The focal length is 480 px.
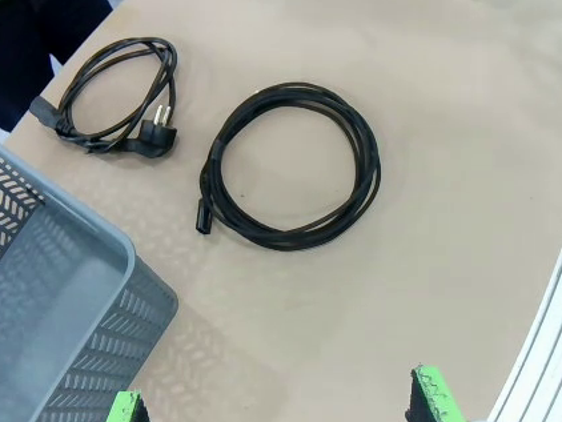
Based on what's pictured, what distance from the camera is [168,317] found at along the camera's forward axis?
400 mm

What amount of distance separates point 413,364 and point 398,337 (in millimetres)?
26

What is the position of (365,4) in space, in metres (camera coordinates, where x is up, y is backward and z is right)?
(0.247, -0.533, 0.099)

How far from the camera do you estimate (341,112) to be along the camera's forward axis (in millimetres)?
462

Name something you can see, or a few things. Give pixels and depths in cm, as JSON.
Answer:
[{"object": "smaller coil", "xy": [159, 141], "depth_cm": 45.4}, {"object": "round coil", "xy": [288, 236], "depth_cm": 41.7}]

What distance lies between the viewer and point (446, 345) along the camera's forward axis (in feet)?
1.248

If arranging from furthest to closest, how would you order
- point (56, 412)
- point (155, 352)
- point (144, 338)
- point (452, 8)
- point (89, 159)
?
point (452, 8) > point (89, 159) > point (155, 352) > point (144, 338) > point (56, 412)

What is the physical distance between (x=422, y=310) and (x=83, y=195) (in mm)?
352

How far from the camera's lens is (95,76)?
0.532 meters

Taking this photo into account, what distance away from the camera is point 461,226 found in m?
0.419

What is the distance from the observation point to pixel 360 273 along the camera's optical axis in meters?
0.412

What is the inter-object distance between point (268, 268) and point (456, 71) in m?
0.293

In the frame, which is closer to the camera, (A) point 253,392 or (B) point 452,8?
(A) point 253,392

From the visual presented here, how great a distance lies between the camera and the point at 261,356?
1.289 feet

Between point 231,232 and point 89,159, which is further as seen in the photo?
point 89,159

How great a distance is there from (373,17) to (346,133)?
6.58 inches

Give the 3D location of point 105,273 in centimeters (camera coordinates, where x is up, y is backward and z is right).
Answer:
(-5.7, -43.5, -16.7)

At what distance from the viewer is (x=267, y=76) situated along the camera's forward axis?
1.648ft
